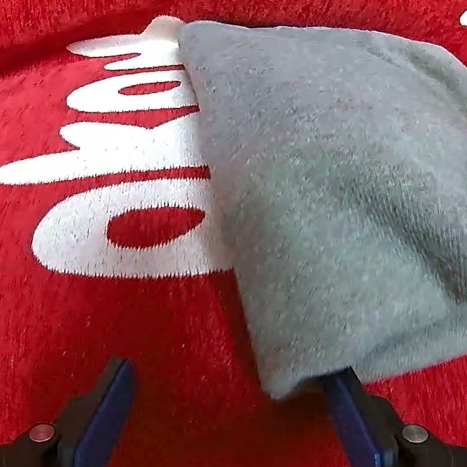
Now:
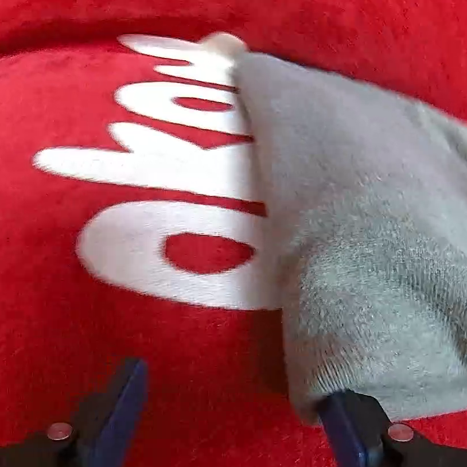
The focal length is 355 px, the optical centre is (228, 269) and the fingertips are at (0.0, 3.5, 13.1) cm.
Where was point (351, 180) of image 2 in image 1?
[288, 121]
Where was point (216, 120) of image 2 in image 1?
[162, 99]
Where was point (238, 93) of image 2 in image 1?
[185, 69]
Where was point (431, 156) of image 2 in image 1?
[390, 80]
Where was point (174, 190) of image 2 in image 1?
[121, 173]
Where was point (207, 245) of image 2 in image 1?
[154, 218]
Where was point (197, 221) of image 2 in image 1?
[144, 197]
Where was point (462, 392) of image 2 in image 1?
out of view
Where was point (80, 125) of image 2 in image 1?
[32, 137]
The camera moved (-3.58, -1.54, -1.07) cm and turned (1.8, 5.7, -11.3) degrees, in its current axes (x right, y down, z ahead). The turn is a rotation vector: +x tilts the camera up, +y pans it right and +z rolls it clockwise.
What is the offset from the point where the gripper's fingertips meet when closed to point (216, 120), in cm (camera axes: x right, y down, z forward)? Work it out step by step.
Same point in image 1: (162, 99)
Lens distortion: large, but it has little effect on this depth
Without the rotation = (162, 99) rotated by (-1.8, -5.7, 11.3) degrees = (160, 96)
Disparity in x = 160 - 216 = -56 px
Pixels from centre = 160 - 228 = -68 px
Depth = (focal length · move right - pixels from centre · move ahead) / disparity = (355 · (-3.58) - (-68) · (-1.07)) / (-56) = (-1270.9 - 72.76) / (-56) = -1343.66 / (-56) = 24.0 cm
Right of the camera ≈ -0.8 cm
Down from the camera ≈ -10.7 cm
Offset = (right, down, depth) - fingertips = (-0.8, -10.7, 24.0) - (0.0, 3.5, 13.1) = (-0.8, -14.2, 10.9) cm
Between the fingers? no
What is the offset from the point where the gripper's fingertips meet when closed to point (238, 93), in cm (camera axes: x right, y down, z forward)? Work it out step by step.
Same point in image 1: (185, 69)
Lens distortion: large, but it has little effect on this depth
Without the rotation = (185, 69) rotated by (-1.8, -5.7, 11.3) degrees = (189, 73)
Disparity in x = 189 - 238 = -49 px
Pixels from centre = 189 - 228 = -39 px
Depth = (focal length · move right - pixels from centre · move ahead) / disparity = (355 · (-3.58) - (-39) · (-1.07)) / (-49) = (-1270.9 - 41.73) / (-49) = -1312.63 / (-49) = 26.8 cm
Right of the camera ≈ 0.9 cm
Down from the camera ≈ -14.5 cm
Offset = (right, down, depth) - fingertips = (0.9, -14.5, 26.8) - (0.0, 3.5, 13.1) = (0.9, -18.0, 13.7) cm
Between the fingers? no
